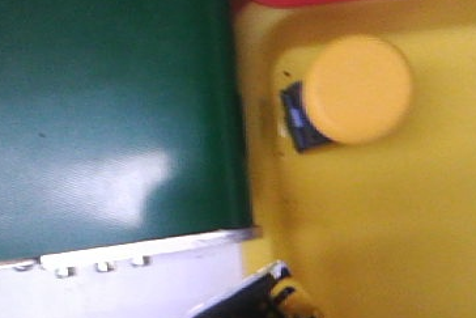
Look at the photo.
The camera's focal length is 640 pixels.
Splitting the image down the middle and listing items per half, on which half's list, right or left, does the yellow tray at (454,241) not appear?
=> left
To drag the yellow button at (358,81) away from the centre of the photo, which way should it be pulled, left or right?
=> right
